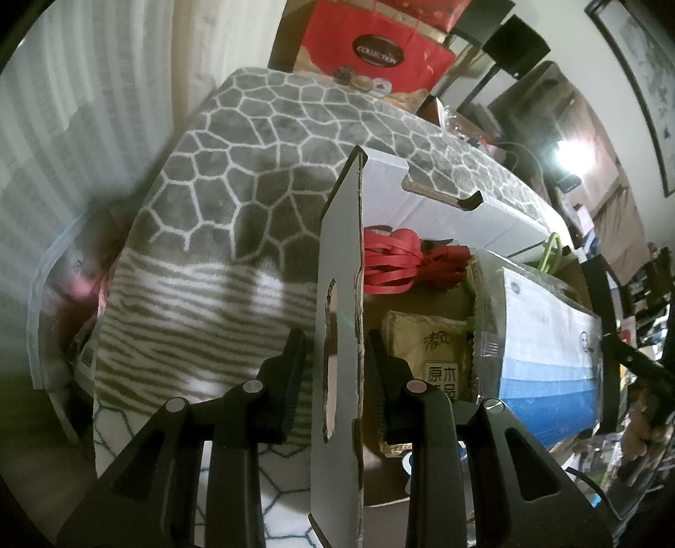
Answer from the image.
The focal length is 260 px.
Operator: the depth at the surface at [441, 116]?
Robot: 55.9 cm
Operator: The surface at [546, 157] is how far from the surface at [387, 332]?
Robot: 84.4 cm
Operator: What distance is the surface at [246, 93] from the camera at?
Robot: 18.5 cm
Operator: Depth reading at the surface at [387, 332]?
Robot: 12.9 cm
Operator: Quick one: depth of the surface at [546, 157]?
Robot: 54.5 cm
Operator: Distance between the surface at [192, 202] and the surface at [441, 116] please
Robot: 67.0 cm
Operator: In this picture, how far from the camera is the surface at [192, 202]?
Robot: 13.8 cm
